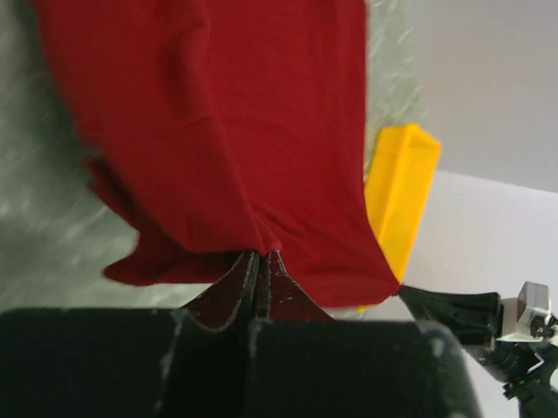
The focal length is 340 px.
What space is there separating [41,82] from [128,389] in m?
0.259

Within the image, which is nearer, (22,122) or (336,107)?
(22,122)

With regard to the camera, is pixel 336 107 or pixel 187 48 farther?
pixel 336 107

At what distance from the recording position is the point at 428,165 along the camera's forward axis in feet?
2.629

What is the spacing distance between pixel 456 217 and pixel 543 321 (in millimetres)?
593

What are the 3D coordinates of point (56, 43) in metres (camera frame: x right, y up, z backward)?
(-0.137, 0.104, -0.209)

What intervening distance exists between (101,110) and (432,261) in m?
0.908

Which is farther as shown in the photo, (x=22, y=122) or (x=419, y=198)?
(x=419, y=198)

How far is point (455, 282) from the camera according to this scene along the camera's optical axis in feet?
2.878

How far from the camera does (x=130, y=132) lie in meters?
0.226

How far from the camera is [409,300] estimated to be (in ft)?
1.587

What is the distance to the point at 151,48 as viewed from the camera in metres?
0.240

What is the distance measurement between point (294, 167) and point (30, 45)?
0.276 meters

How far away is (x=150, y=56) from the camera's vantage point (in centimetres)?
23.9

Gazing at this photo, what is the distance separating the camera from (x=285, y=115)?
1.296 feet

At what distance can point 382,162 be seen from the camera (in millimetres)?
639

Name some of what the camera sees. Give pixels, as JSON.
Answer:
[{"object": "cloth", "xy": [219, 113]}]

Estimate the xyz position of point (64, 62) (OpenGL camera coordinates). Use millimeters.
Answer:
(-135, 94, -213)
